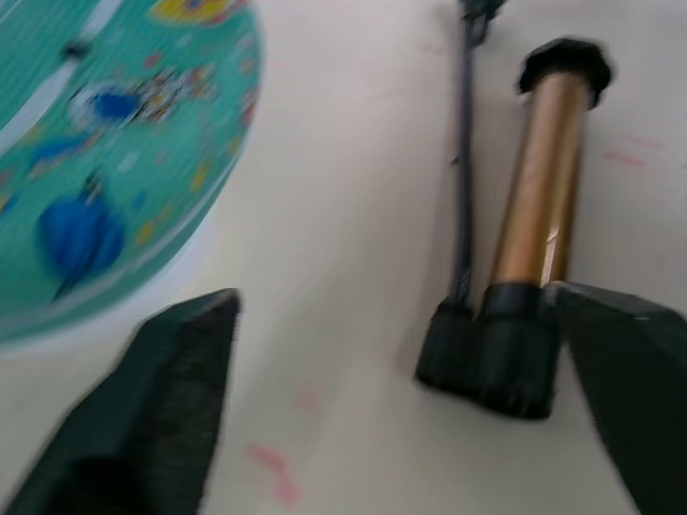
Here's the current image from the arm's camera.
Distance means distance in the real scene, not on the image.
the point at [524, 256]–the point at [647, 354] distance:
12.5 cm.
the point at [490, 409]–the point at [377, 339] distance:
4.8 cm.
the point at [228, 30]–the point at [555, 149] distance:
14.6 cm.
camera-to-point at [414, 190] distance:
22.9 cm.
